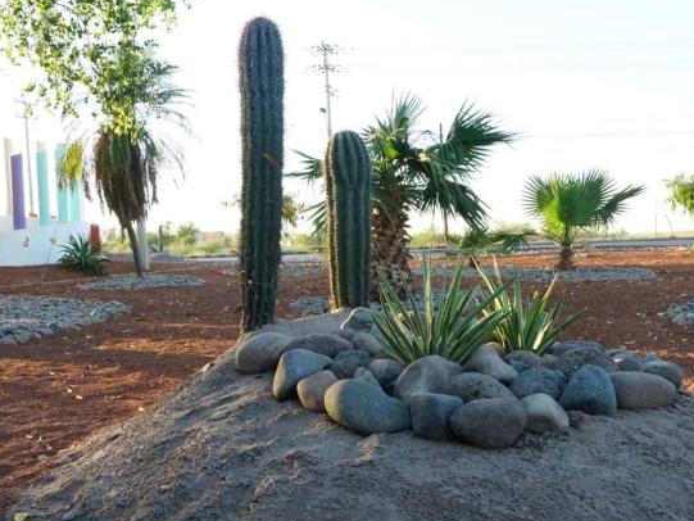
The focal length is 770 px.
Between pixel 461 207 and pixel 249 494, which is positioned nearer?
pixel 249 494

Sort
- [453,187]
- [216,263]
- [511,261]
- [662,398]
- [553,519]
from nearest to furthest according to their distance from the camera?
1. [553,519]
2. [662,398]
3. [453,187]
4. [511,261]
5. [216,263]

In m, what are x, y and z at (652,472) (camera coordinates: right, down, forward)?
(1.24, 0.86, 3.13)

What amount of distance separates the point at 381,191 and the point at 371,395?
6.80 meters

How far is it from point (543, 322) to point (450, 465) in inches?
65.9

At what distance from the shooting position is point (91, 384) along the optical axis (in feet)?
21.0

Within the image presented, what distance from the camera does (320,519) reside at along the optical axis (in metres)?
2.83

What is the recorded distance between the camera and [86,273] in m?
20.7

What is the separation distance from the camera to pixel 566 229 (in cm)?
1449

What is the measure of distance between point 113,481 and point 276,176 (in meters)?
3.39

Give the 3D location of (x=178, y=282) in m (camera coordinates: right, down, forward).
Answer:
(-3.62, 0.48, 16.59)

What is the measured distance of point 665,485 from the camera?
10.1 ft

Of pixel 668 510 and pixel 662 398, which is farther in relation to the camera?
pixel 662 398

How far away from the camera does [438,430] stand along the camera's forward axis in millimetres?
3257

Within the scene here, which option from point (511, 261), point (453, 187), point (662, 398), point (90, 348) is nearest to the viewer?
point (662, 398)

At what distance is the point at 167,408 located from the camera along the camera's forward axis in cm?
436

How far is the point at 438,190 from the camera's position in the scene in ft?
33.0

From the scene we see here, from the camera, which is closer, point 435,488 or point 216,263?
point 435,488

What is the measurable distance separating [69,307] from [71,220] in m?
19.2

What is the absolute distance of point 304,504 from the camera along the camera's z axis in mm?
2923

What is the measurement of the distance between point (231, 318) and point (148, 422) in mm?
6120

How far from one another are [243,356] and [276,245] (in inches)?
83.8

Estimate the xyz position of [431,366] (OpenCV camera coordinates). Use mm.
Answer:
(407, 509, 3699)
